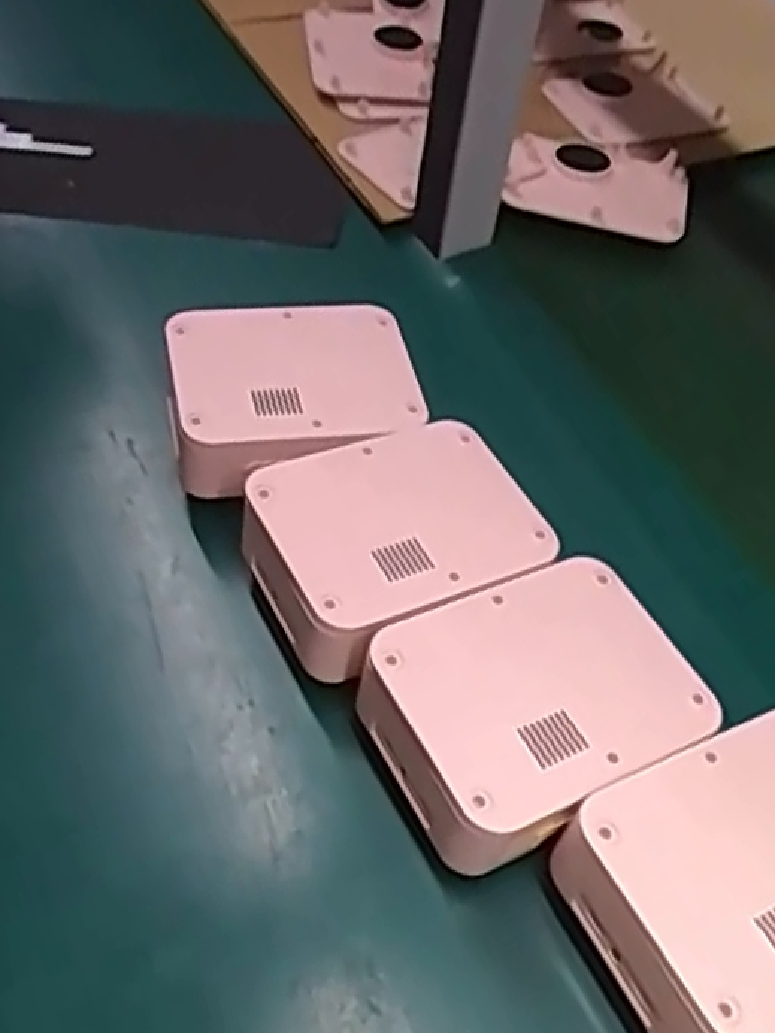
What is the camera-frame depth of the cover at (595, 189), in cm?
73.1
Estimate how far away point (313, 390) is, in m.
0.526
